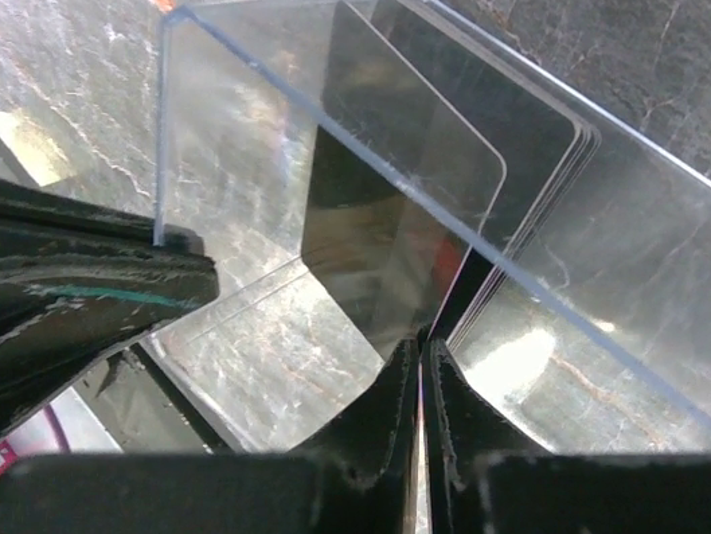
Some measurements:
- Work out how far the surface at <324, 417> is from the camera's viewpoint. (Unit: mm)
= 245
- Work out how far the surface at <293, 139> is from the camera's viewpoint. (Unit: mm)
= 183
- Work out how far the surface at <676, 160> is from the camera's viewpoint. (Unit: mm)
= 111
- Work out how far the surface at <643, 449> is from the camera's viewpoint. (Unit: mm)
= 146
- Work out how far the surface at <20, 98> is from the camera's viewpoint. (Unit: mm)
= 292
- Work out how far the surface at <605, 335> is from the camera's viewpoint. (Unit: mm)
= 133
